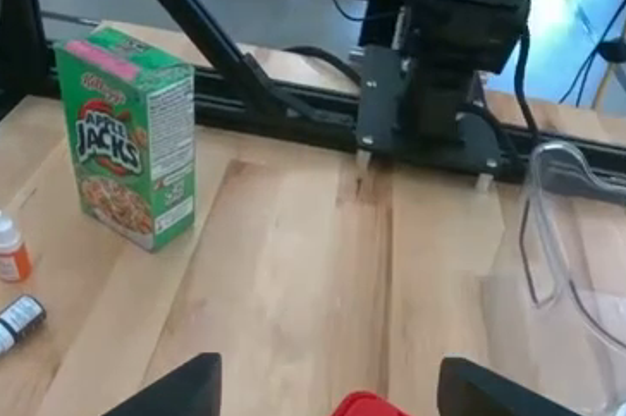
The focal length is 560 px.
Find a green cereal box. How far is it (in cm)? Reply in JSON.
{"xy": [128, 85], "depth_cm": 30.2}
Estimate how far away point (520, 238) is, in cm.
44.1
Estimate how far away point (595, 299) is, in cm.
40.3
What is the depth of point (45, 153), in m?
0.44
